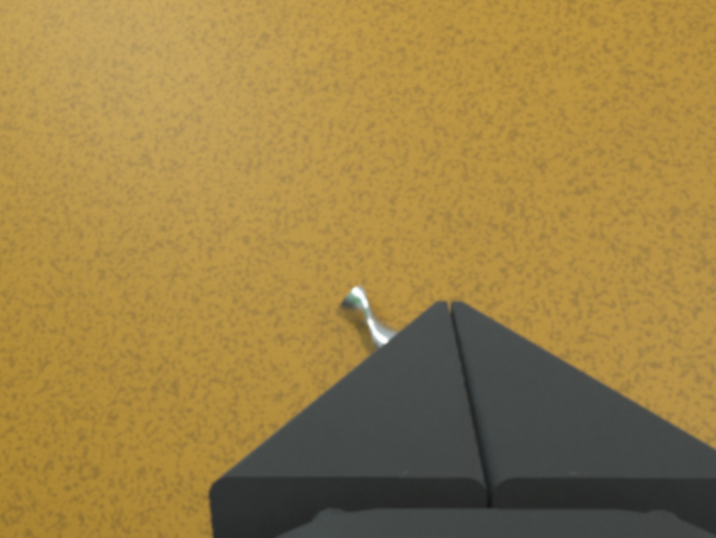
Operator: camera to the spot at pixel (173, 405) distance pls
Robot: around 27.7 centimeters
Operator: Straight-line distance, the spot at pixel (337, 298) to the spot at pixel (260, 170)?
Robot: around 6.0 centimeters
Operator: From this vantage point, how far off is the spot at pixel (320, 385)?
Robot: around 26.7 centimeters
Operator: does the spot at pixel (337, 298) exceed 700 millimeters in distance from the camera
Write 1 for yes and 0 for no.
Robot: 0
